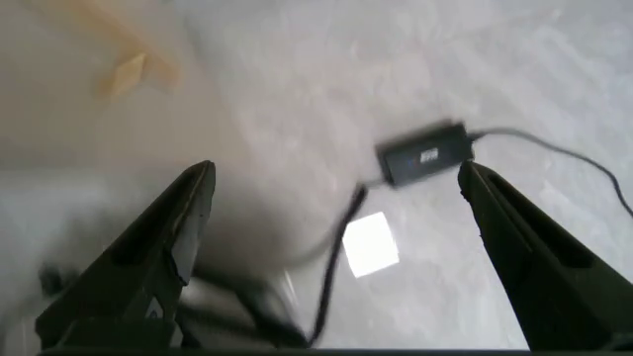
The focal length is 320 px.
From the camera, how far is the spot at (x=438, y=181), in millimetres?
734 millimetres.
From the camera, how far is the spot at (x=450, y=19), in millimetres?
729 millimetres.
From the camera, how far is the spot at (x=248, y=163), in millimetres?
733 millimetres.
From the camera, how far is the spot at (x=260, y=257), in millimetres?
747 millimetres.
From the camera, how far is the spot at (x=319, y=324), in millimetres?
760 millimetres.
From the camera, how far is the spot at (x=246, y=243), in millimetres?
745 millimetres.
